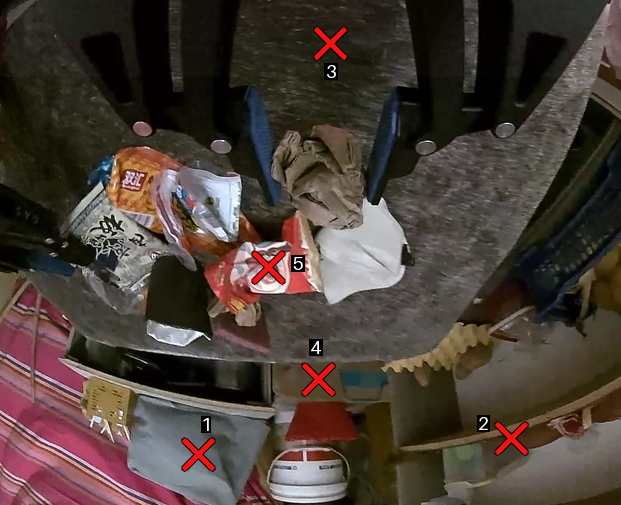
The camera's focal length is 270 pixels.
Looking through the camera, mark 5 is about 199 mm away.
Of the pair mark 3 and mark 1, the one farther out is mark 1.
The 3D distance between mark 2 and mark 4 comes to 529 mm.
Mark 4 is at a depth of 700 mm.
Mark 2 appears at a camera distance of 318 mm.
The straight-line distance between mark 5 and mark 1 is 839 mm.
